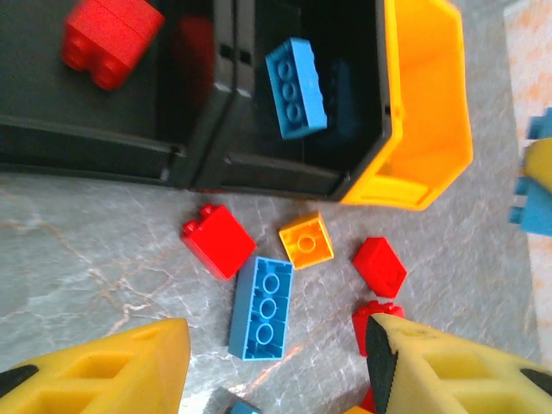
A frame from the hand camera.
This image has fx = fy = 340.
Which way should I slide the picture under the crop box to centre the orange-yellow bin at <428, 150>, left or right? left
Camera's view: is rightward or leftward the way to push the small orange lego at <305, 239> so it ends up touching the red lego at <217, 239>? leftward
